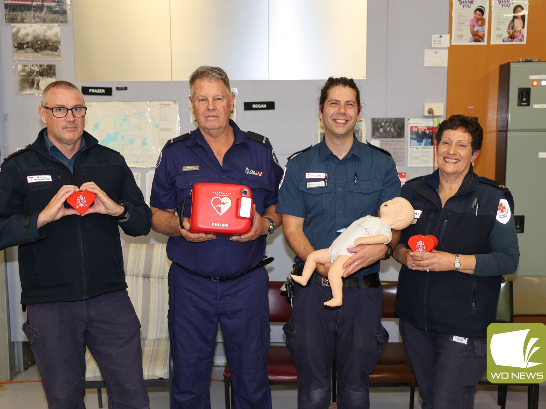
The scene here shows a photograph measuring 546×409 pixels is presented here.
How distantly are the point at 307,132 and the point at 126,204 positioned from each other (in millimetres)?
1920

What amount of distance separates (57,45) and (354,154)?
2.88 m

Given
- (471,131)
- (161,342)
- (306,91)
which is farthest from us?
(306,91)

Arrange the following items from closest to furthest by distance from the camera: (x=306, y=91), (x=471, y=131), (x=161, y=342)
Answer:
1. (x=471, y=131)
2. (x=161, y=342)
3. (x=306, y=91)

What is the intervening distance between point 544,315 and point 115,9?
14.0 feet

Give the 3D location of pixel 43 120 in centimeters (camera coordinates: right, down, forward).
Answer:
(-118, -43, 203)

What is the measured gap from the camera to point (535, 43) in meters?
3.48

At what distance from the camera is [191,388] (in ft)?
7.01

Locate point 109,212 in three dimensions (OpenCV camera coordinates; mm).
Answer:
(-821, 39, 1980)

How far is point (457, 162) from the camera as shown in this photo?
1.95 m

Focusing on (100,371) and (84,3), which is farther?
(84,3)

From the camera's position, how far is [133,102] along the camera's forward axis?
350cm

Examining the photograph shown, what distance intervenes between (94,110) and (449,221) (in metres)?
3.03

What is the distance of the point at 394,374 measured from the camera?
2.56 m

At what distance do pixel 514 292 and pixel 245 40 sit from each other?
3.01 m

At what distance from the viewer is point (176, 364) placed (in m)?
2.15

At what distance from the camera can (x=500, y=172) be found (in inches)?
134

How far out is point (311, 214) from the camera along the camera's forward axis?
2.11 m

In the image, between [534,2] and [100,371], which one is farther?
[534,2]

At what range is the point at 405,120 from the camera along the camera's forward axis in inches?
139

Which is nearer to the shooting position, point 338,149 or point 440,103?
point 338,149

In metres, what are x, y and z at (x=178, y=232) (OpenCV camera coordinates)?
(-0.51, 0.15, 2.14)

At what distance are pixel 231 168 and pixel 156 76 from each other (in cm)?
177
